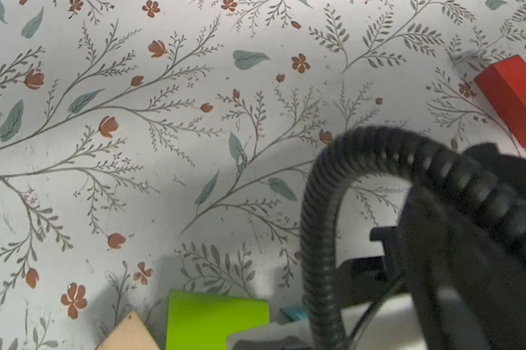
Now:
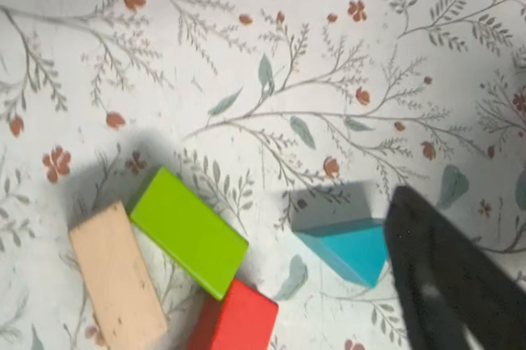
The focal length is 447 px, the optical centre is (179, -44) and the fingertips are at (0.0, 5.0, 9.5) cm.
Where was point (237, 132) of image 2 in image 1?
[224, 211]
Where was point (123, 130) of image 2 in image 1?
[125, 247]
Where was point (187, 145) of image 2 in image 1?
[184, 239]
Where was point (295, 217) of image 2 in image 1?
[296, 269]
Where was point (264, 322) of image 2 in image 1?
out of view
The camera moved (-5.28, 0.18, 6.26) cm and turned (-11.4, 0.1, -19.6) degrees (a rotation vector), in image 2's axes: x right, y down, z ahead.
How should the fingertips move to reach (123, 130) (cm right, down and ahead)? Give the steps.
In image 1: (125, 247)
Lens distortion: small, but non-square pixels can throw off triangulation
Depth ≈ 26.8 cm
Right of the camera ≈ -3.4 cm
Down from the camera ≈ 9.8 cm
Offset = (right, down, depth) − fingertips = (-3.4, 9.8, 26.8) − (0.0, 5.0, 9.5) = (-3.4, 4.8, 17.3) cm
If I closed now, would that point be between the fingertips? no
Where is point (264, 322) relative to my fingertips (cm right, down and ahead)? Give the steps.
In image 1: out of view, so can't triangulate
Depth ≈ 22.3 cm
Right of the camera ≈ 4.2 cm
Down from the camera ≈ 17.2 cm
Offset = (right, down, depth) − fingertips = (4.2, 17.2, 22.3) − (0.0, 5.0, 9.5) = (4.2, 12.2, 12.8) cm
If I closed now, would that point be between the fingertips? no
